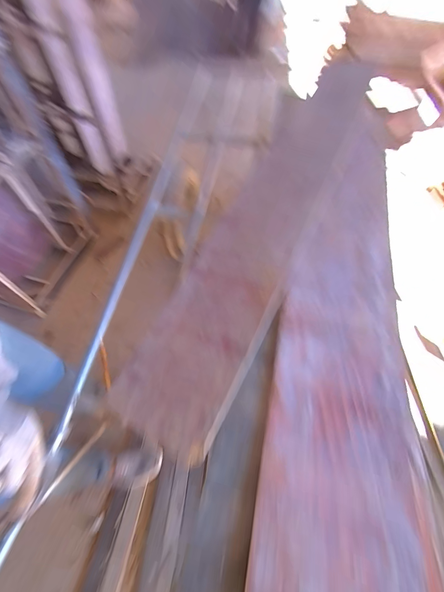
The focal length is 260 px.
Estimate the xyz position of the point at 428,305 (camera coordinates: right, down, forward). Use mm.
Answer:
(956, 45, 1197)

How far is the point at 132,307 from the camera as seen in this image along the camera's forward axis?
3.787 feet

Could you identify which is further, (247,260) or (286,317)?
(247,260)

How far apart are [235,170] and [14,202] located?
3.239ft

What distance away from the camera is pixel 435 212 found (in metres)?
1.494

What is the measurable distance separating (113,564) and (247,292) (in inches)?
38.65

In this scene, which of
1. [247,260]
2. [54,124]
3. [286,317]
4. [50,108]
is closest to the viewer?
[286,317]

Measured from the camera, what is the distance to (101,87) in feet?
4.904

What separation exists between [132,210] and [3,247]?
0.670 m

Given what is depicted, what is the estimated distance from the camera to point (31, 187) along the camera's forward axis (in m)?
1.201

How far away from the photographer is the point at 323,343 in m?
0.647

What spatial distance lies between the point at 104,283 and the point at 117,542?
1.073 meters

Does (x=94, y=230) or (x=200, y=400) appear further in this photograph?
(x=94, y=230)

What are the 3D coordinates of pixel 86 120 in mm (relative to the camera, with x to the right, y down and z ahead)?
(-615, -800, 1173)

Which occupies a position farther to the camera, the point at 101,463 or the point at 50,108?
the point at 50,108

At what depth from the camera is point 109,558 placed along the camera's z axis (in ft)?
2.764

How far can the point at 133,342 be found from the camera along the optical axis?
3.741 ft

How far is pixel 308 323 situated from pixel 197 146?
106.2 cm

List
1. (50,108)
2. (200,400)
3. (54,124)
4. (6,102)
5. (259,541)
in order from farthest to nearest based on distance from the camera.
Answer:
(54,124) → (50,108) → (6,102) → (200,400) → (259,541)

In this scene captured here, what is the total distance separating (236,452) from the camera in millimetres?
533

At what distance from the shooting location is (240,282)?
0.744 meters

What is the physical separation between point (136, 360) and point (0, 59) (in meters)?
1.126

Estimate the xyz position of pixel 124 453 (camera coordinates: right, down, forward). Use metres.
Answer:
(-0.353, 0.571, 0.934)
